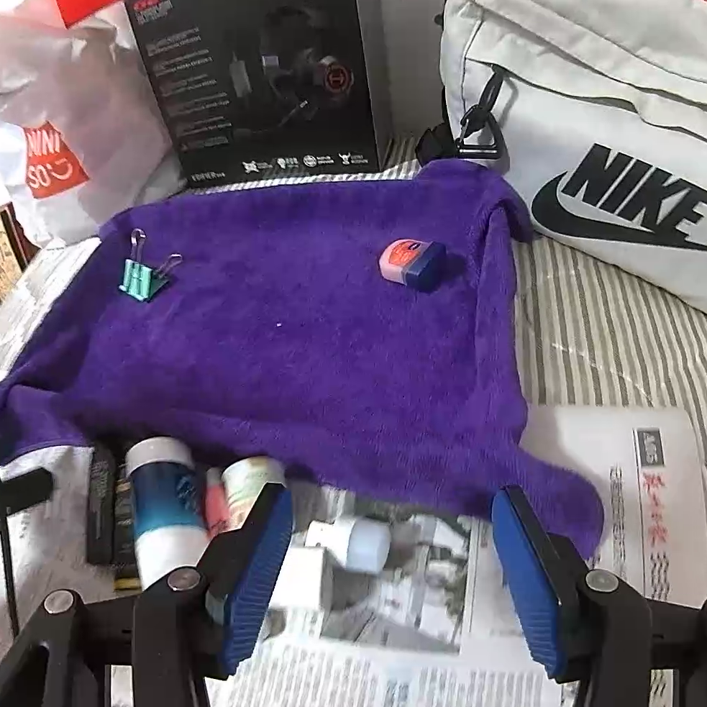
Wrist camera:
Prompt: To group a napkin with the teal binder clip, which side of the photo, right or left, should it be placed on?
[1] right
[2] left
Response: [2]

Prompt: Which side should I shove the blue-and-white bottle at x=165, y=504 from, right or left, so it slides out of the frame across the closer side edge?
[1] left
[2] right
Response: [2]

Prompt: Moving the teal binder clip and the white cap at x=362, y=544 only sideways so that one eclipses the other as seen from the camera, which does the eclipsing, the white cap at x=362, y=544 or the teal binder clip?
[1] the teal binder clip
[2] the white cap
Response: [2]

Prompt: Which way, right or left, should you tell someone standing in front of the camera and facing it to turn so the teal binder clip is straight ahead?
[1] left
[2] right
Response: [2]

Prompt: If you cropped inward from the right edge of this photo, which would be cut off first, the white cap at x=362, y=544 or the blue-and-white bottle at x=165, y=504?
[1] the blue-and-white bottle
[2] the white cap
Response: [2]

